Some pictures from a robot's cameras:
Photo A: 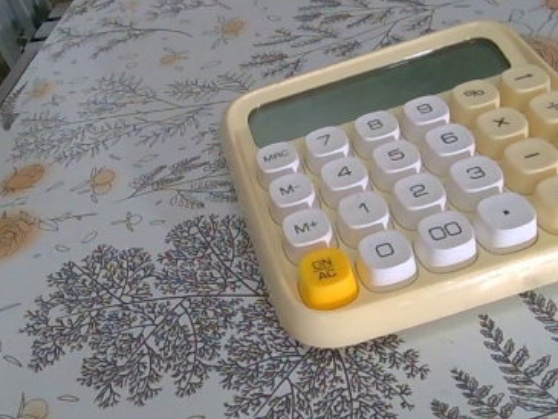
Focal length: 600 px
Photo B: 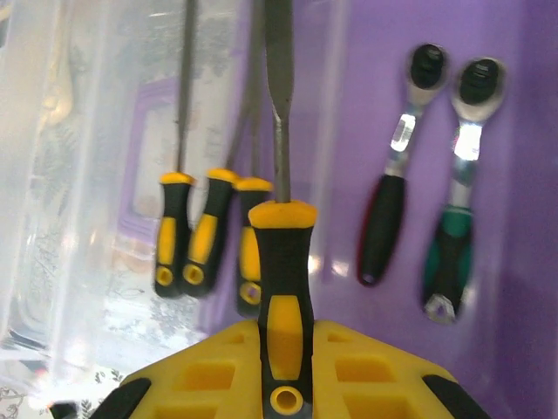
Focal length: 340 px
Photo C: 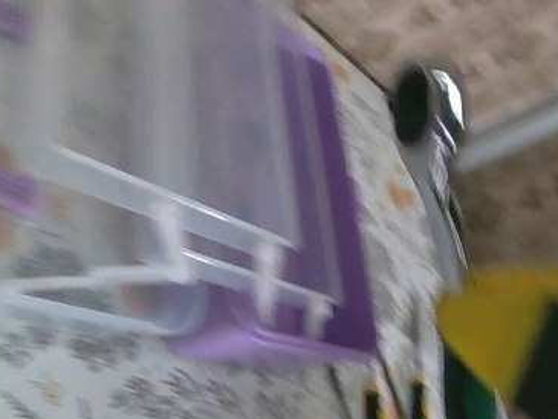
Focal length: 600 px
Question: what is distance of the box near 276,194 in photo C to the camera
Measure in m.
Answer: 0.267

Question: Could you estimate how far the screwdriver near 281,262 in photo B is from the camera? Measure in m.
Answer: 0.082

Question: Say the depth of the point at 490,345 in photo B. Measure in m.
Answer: 0.190

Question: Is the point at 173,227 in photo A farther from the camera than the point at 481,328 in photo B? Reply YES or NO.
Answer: YES.

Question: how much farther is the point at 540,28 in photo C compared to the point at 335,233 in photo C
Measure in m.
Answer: 0.345

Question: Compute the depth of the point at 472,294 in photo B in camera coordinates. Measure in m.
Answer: 0.195

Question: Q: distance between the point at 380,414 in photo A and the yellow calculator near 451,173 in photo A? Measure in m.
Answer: 0.080

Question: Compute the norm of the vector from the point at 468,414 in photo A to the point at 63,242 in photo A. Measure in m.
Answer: 0.168

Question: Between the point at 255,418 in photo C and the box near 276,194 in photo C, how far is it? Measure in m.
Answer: 0.194

